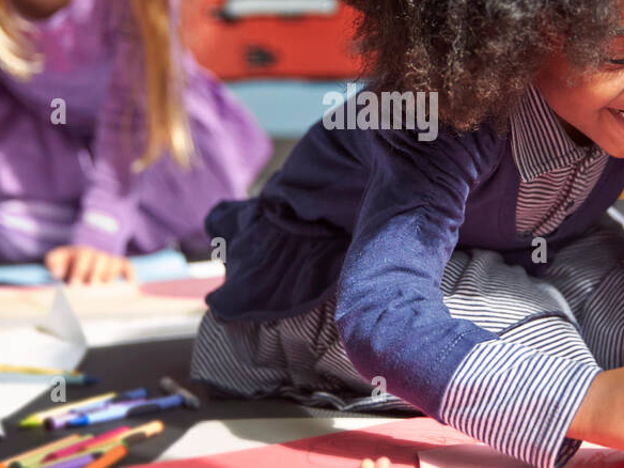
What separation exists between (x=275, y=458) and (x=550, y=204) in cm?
38

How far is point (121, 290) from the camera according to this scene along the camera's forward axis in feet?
6.39

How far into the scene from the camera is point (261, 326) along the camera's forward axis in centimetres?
139

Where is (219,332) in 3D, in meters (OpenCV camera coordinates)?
(-0.10, 0.11, 1.43)

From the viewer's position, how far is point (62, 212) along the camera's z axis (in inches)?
88.8

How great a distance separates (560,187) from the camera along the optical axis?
125 centimetres

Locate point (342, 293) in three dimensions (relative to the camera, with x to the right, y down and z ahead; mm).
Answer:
(27, 52, 1110)

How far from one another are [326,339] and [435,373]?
28 centimetres

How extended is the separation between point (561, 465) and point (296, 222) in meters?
0.42

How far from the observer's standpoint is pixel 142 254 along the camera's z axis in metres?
2.24

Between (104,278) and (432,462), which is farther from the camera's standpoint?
(104,278)

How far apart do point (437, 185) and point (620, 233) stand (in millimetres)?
400

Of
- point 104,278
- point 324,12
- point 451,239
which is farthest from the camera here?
point 324,12

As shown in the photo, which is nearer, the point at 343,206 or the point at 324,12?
the point at 343,206

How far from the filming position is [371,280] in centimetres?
110

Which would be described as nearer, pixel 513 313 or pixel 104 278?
pixel 513 313

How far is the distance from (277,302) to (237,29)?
2227 millimetres

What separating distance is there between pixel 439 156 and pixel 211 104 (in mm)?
1278

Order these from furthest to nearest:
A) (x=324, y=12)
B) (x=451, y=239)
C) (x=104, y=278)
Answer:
(x=324, y=12), (x=104, y=278), (x=451, y=239)

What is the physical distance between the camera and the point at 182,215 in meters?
2.25

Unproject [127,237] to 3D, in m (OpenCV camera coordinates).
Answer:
(-0.32, 0.01, 2.17)

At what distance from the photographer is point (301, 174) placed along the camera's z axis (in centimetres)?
136

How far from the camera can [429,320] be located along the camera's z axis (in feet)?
3.54
